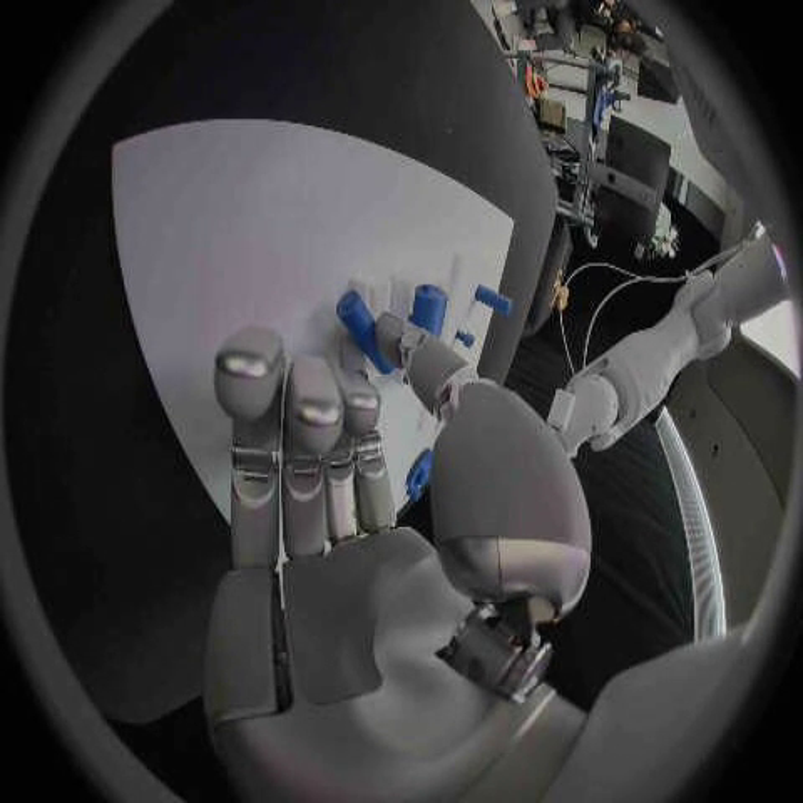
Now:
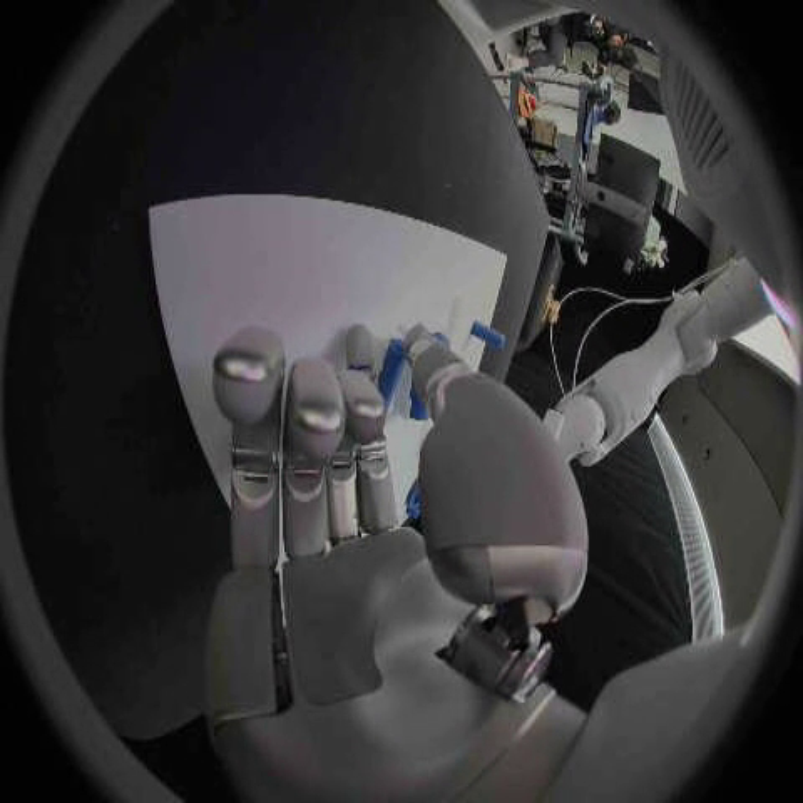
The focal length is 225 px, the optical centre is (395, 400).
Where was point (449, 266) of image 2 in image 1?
[451, 218]
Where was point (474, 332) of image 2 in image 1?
[479, 296]
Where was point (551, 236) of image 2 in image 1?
[560, 218]
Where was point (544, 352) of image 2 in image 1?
[553, 339]
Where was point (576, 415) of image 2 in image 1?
[587, 396]
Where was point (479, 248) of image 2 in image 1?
[484, 205]
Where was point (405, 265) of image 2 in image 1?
[400, 207]
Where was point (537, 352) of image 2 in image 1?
[546, 339]
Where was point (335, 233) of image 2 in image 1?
[316, 161]
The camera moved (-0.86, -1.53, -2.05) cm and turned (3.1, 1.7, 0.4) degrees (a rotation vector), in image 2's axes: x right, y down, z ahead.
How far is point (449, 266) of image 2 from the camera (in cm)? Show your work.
Match in image 1: (451, 218)
Lens distortion: too large to triangulate
Estimated depth: about 19.3 cm
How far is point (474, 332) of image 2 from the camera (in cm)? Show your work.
Match in image 1: (479, 296)
Lens distortion: too large to triangulate
Estimated depth: about 27.1 cm
